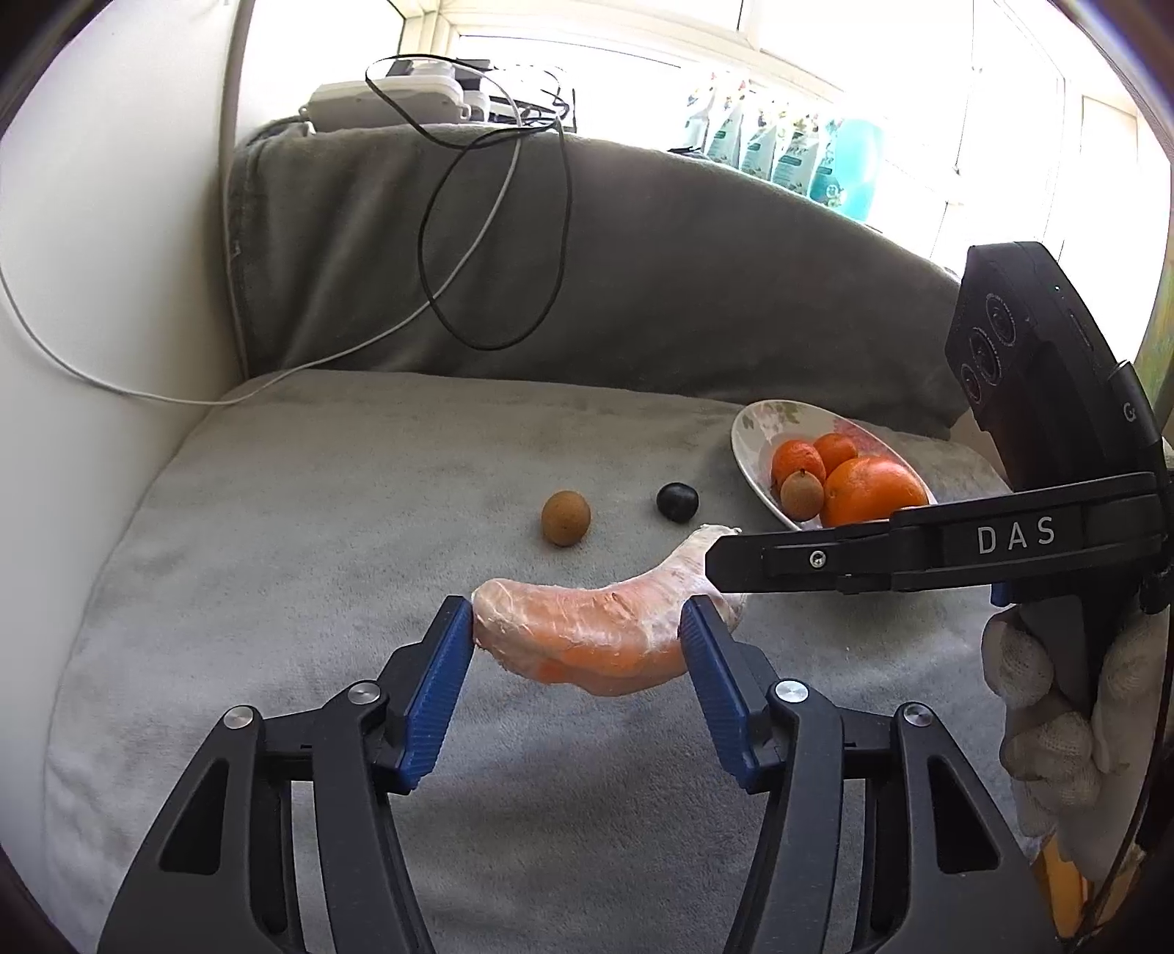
Input: Which way do you tap the small brown fruit at (569, 511), left or right in this view, to close the gap between it and the large orange at (866, 488)?
A) right B) left
Output: A
Input: In a mirrored, selfie-style preview of this shot, which way from the small brown fruit at (569, 511) is the large orange at (866, 488): right or left?
A) left B) right
Output: A
